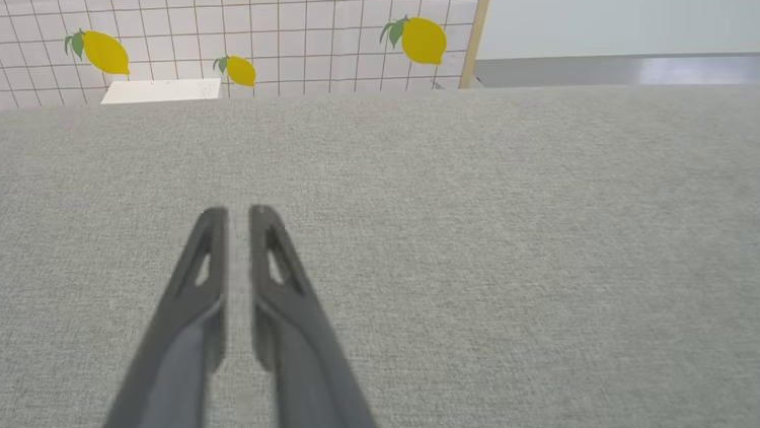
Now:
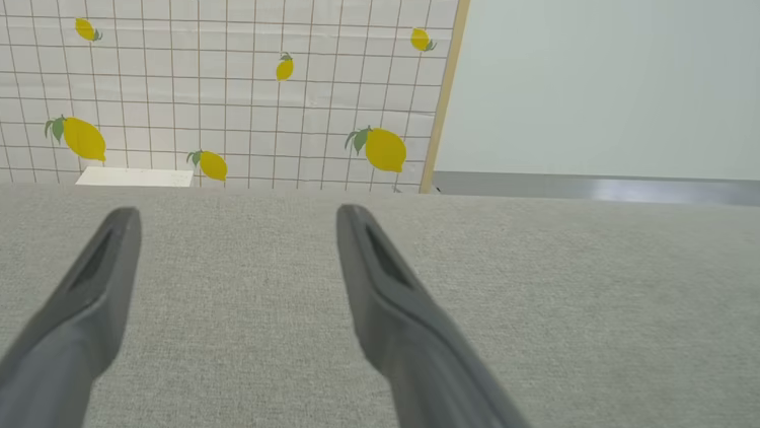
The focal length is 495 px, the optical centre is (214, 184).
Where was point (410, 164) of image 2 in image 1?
[451, 55]
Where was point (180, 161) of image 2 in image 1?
[207, 69]
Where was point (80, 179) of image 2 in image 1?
[107, 95]
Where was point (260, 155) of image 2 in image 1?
[290, 57]
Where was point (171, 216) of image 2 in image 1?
[210, 131]
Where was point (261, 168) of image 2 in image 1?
[292, 71]
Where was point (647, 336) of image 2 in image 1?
[727, 231]
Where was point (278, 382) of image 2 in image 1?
[339, 299]
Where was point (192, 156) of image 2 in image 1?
[218, 63]
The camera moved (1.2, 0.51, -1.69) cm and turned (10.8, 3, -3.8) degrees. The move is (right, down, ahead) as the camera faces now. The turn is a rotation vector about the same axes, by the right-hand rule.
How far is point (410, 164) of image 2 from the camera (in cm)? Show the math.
Same point in image 1: (451, 55)
Lens distortion: small
With the camera's turn undone = (451, 55) rotated by (-10.8, -3, 3.8) degrees = (419, 167)
Disparity in x = 419 - 410 = 9 px, too small to triangulate
Estimated depth ~ 95.5 cm
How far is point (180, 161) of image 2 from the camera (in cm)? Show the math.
Same point in image 1: (207, 69)
Lens distortion: small
With the camera's turn undone = (207, 69) rotated by (-10.8, -3, 3.8) degrees = (186, 163)
Disparity in x = 186 - 180 = 6 px, too small to triangulate
Estimated depth ~ 98.4 cm
